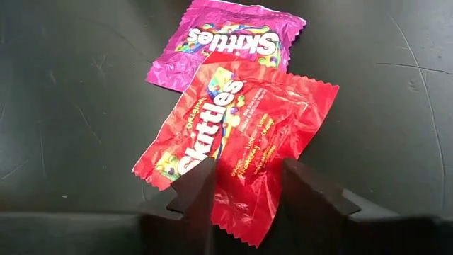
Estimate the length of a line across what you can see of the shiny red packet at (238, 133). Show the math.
True size ≈ 6.0 cm
Edge pixels: (180, 98), (282, 159)
Size in the image = √((282 - 180)² + (159 - 98)²) = 119 px
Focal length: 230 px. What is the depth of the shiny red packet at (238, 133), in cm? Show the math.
Depth = focal length · true size / size in the image = 230 · 6.0 / 119 = 11.6 cm
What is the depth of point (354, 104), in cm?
11.2
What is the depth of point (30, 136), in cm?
13.9
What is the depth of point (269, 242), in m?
0.10
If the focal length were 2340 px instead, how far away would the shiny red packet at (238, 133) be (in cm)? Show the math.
Depth = focal length · true size / size in the image = 2340 · 6.0 / 119 = 118.0 cm
